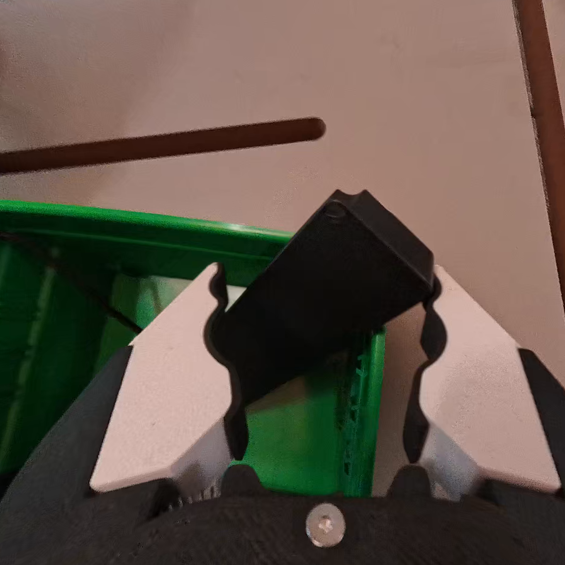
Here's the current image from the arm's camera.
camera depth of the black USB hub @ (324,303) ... 0.123 m
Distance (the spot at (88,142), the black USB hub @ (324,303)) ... 0.282 m
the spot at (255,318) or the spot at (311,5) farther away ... The spot at (311,5)
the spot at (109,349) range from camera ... 0.270 m
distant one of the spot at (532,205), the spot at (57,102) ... The spot at (57,102)
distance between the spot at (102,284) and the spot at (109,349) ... 0.049 m
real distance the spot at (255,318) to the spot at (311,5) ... 0.288 m
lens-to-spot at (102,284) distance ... 0.268 m
